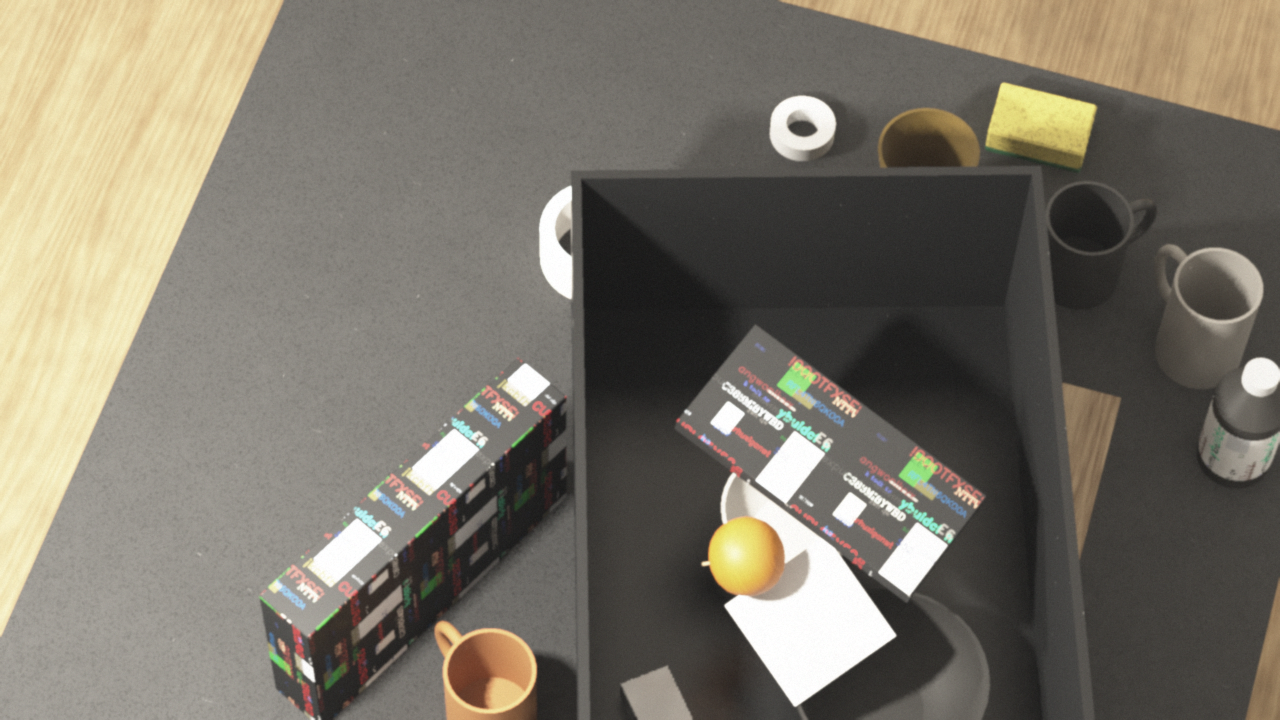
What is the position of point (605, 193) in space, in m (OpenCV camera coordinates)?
(-0.029, -0.142, 2.926)

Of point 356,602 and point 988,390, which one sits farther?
point 988,390

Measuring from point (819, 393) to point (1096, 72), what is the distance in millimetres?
1471

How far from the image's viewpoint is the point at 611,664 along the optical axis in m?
2.92

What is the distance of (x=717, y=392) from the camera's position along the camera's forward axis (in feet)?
9.37

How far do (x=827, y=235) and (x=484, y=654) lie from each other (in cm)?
47.7

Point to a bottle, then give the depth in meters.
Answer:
(1242, 426), 2.928 meters

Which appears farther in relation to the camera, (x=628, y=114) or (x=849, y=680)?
(x=628, y=114)

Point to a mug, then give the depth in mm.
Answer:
(1205, 314), 3096 mm

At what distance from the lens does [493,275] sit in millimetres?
3114

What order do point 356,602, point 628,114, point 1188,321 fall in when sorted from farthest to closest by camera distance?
point 628,114 > point 1188,321 > point 356,602

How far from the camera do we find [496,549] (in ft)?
9.66

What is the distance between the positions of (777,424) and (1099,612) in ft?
1.12

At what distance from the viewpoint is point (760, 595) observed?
284.4 cm

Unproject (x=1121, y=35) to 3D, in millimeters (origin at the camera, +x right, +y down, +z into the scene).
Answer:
(597, -402, 4252)

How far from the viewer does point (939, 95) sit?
3.22 metres

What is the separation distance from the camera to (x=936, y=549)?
2827 millimetres

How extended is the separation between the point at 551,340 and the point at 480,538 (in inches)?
10.04

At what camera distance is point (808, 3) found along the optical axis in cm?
426.9
